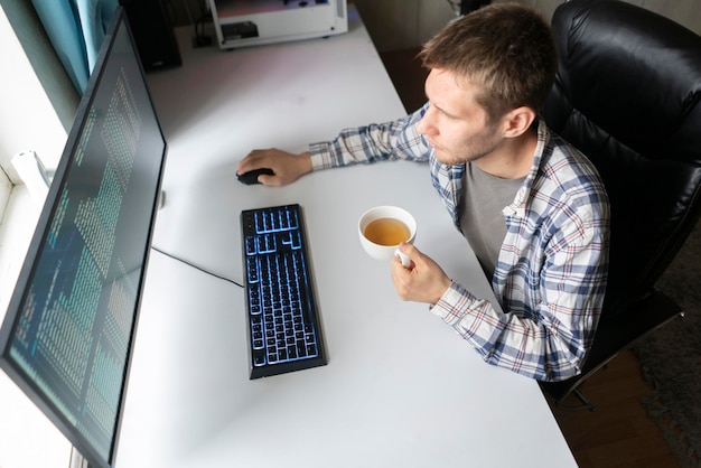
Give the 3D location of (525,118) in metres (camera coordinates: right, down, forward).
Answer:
(0.29, -0.19, 0.85)

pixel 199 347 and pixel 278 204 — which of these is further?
pixel 278 204

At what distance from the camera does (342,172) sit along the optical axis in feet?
3.97

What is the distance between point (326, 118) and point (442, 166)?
0.43 m

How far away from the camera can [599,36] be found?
96cm

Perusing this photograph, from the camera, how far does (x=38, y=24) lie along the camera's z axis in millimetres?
1118

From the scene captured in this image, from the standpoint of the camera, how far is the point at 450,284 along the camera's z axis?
0.87 m

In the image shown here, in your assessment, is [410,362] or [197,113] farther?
[197,113]

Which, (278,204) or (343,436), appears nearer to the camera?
(343,436)

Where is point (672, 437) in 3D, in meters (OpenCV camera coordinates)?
(0.90, 0.57, 1.42)

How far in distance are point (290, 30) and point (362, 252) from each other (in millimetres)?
955

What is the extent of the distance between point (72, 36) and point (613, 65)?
112 centimetres

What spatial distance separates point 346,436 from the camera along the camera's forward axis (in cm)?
76

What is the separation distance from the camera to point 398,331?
34.7 inches

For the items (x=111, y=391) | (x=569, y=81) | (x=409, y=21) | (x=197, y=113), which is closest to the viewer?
(x=111, y=391)

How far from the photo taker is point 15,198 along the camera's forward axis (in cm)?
117

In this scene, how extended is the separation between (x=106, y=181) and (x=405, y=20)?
1.59 meters

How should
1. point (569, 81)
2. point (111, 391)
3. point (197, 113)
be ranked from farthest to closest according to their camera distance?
point (197, 113) → point (569, 81) → point (111, 391)

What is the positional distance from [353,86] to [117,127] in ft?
2.57

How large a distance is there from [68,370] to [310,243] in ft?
1.82

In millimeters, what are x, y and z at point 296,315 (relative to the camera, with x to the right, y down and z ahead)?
(-97, 145, 901)

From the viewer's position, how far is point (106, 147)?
31.3 inches

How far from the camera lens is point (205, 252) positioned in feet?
3.39
